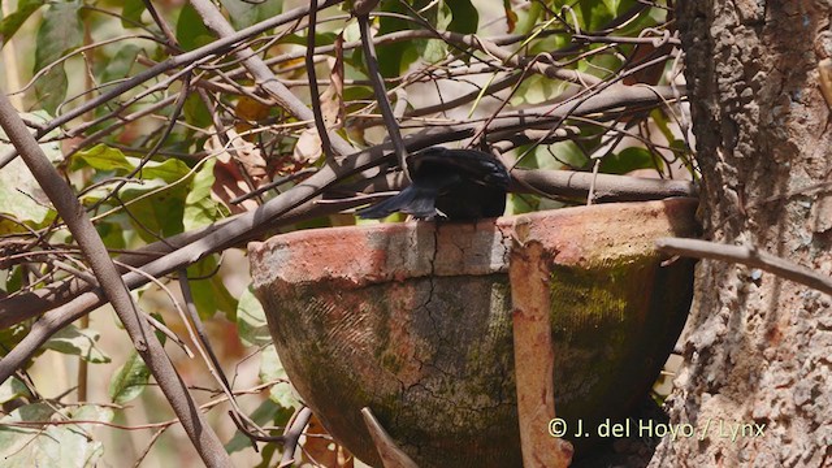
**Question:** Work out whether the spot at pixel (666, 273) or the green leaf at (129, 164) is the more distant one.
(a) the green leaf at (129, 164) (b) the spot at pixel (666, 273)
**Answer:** (a) the green leaf at (129, 164)

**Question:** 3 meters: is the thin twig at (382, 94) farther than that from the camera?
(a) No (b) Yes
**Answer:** (a) No

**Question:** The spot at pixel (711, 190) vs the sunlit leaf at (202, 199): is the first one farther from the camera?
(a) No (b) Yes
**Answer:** (a) No

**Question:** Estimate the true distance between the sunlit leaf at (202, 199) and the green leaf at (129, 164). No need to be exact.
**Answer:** 0.1 meters

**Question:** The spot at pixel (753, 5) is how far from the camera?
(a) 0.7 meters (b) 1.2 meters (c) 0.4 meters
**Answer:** (b) 1.2 meters

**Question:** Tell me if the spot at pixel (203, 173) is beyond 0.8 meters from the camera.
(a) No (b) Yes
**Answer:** (b) Yes

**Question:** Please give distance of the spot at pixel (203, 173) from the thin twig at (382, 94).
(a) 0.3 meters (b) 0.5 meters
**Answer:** (a) 0.3 meters

